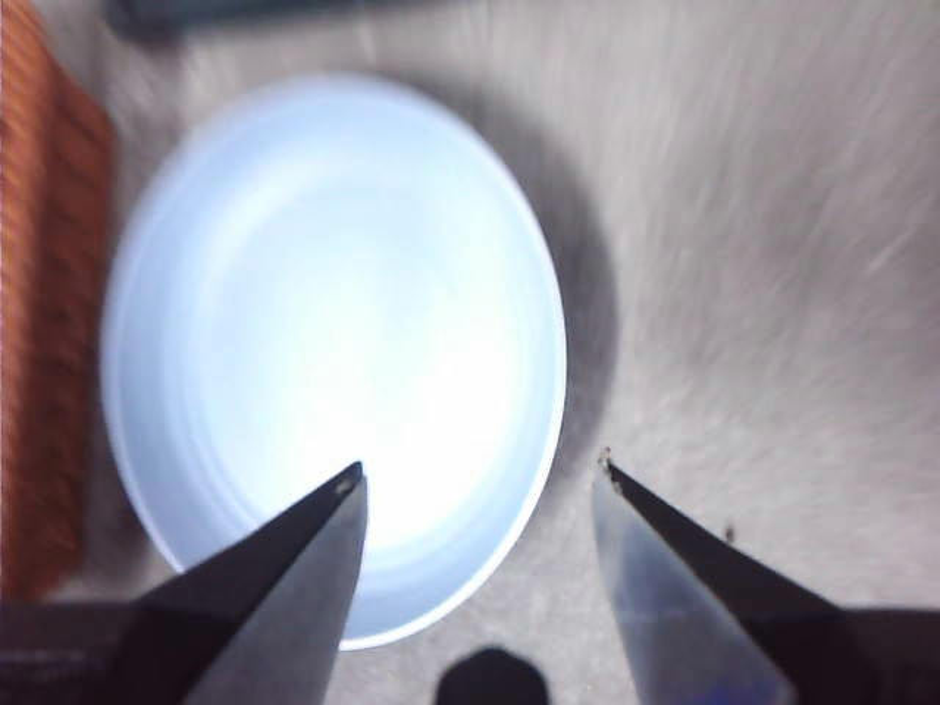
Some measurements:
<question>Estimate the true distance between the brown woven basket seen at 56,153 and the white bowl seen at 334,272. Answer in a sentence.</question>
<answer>The distance is about 12.7 centimetres.</answer>
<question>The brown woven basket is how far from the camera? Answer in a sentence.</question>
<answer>It's about 27.3 centimetres away.</answer>
